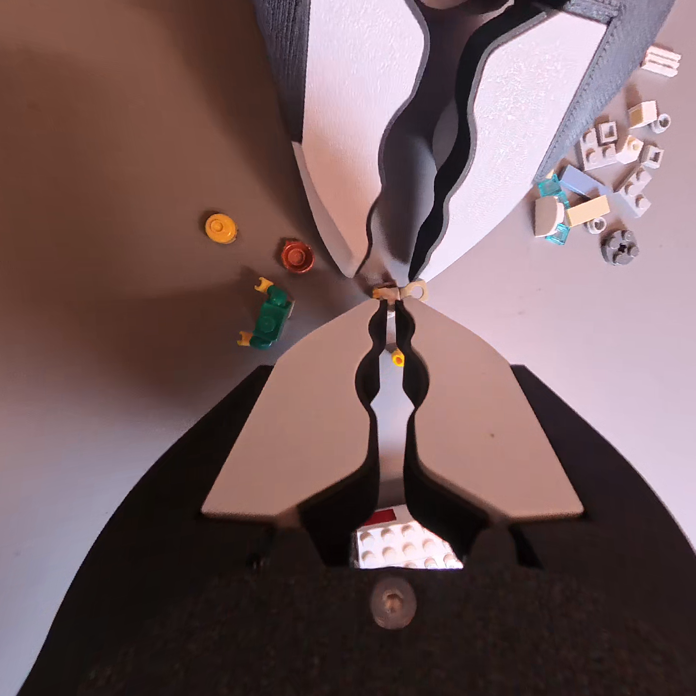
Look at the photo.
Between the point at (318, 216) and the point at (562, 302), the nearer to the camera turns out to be the point at (318, 216).
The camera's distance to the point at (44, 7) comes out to 13.6 cm.
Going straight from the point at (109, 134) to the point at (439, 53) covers 12.5 cm.
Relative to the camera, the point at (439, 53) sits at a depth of 14.4 cm.
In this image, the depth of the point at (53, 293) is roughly 15.3 cm.
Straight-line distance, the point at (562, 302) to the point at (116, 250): 18.2 cm.
